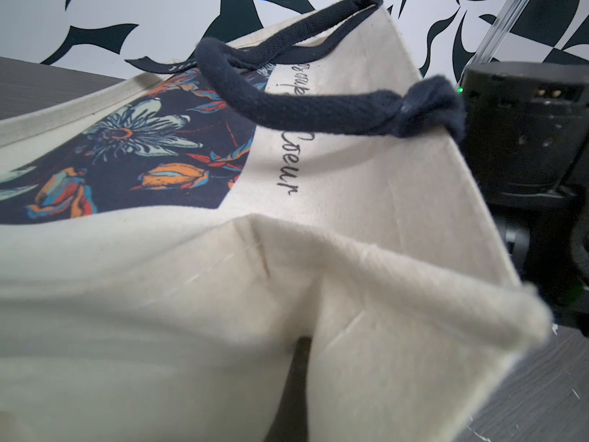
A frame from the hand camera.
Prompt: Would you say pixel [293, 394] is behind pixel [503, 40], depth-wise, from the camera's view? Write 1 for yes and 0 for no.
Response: 0

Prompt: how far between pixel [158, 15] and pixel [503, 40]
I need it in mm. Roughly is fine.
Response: Somewhere around 841 mm.

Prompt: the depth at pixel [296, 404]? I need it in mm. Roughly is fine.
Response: About 76 mm from the camera.

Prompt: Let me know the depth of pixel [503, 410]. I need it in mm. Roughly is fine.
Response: Maybe 229 mm.

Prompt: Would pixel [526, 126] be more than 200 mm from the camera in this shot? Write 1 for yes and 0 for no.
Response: 0

